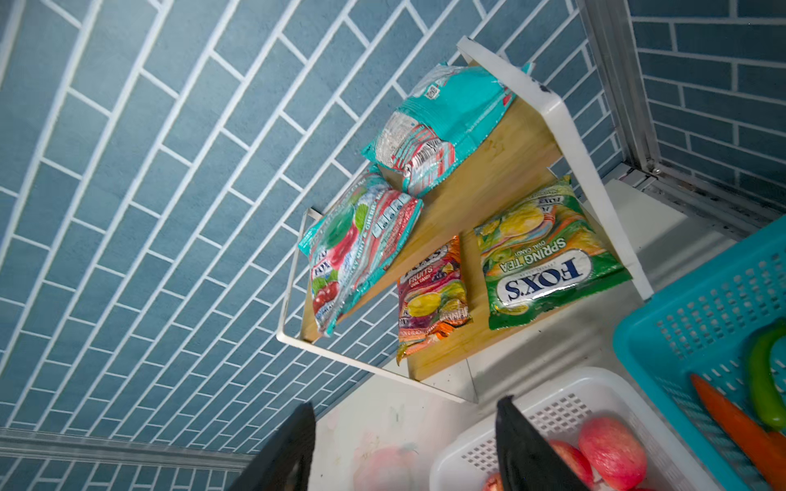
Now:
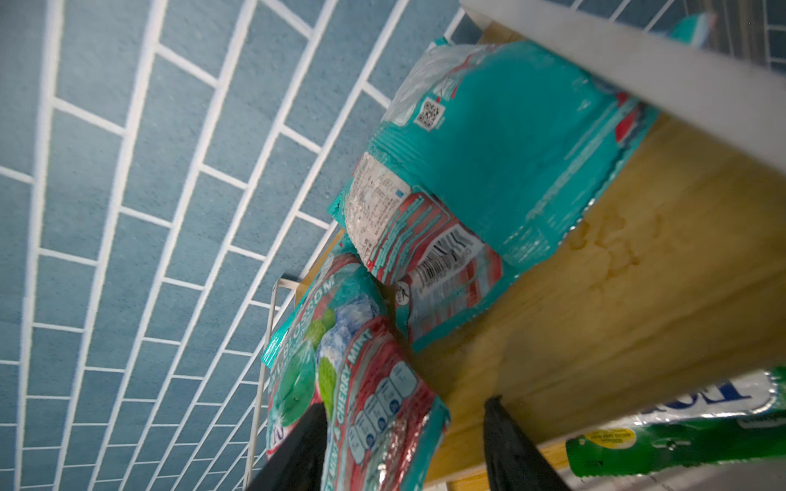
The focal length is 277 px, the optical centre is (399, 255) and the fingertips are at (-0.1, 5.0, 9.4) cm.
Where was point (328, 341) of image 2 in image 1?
[363, 198]
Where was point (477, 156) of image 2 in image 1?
[450, 109]
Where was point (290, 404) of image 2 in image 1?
[332, 237]
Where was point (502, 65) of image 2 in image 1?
[467, 74]
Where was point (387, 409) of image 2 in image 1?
[395, 209]
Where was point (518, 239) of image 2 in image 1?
[462, 141]
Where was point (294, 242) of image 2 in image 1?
[325, 183]
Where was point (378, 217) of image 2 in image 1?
[400, 135]
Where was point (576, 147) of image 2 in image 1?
[487, 105]
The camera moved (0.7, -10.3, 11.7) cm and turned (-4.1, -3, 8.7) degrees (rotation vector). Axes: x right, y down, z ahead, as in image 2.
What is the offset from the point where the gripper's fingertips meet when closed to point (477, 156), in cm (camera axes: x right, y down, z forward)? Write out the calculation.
In image 1: (450, 109)
Lens distortion: small, but non-square pixels can throw off triangulation
Depth ≈ 10.8 cm
Right of the camera ≈ 3.0 cm
Down from the camera ≈ -3.6 cm
From the fingertips = (right, down, depth) - fingertips = (3.0, -3.6, 10.8) - (-0.1, 5.0, 9.4) = (3.1, -8.6, 1.4) cm
Between the fingers? no
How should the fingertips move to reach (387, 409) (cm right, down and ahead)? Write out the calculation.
In image 1: (395, 209)
Lens distortion: small
Without the rotation = (395, 209) rotated by (4.1, 3, -8.7) degrees = (401, 188)
Shift in y = 188 - 409 = -221 px
Pixels from centre = 188 - 255 = -67 px
Depth = (focal length × move down - pixels from centre × move ahead) / shift = (277 × (-10.3) - (-67) × 11.7) / (-221) = (-2853.1 - (-783.9)) / (-221) = -2069.2 / (-221) = 9.4 cm
Right of the camera ≈ -0.4 cm
Down from the camera ≈ 4.9 cm
From the fingertips = (right, down, depth) - fingertips = (-0.4, 4.9, 9.4) - (-0.1, 5.0, 9.4) = (-0.3, -0.1, 0.0) cm
Between the fingers? yes
